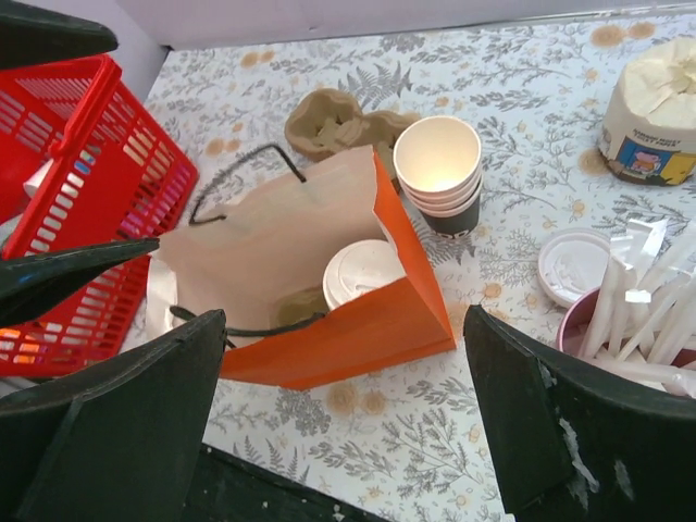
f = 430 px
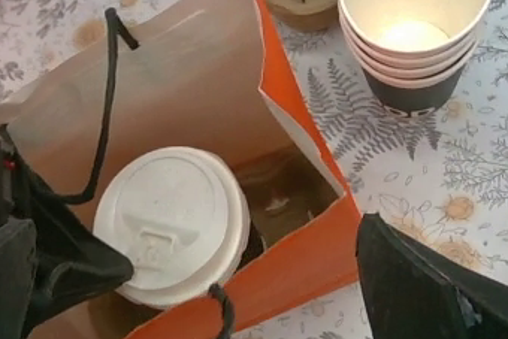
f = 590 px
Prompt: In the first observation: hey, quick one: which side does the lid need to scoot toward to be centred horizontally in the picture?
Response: left

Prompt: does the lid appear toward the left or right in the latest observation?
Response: left

